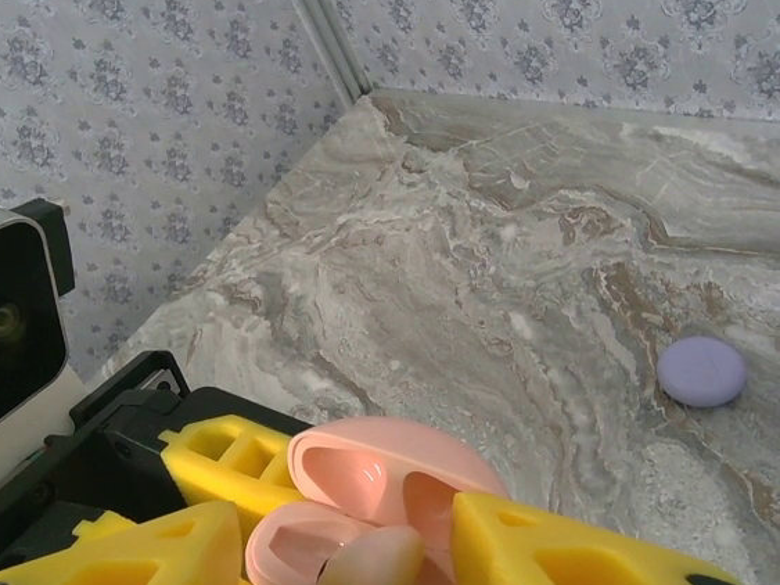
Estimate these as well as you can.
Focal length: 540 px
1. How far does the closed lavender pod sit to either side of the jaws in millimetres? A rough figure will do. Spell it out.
Two hundred forty millimetres to the right.
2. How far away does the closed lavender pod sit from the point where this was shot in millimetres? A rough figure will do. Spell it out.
Three hundred fifty-one millimetres.
